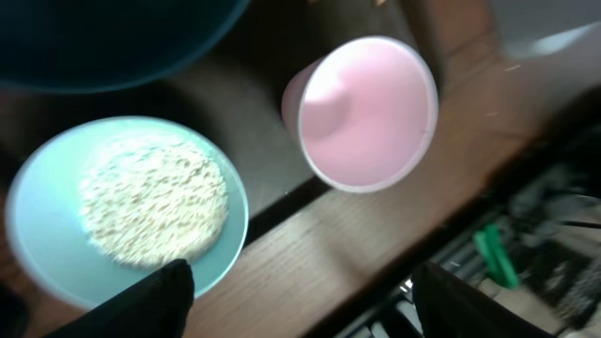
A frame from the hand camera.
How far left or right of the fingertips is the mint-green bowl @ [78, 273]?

left 13.6 cm

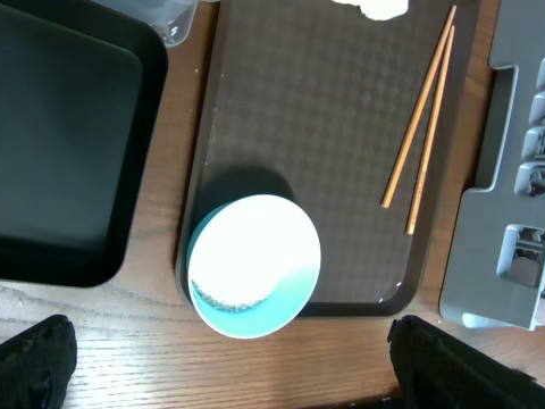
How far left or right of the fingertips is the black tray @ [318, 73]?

right 8.2 cm

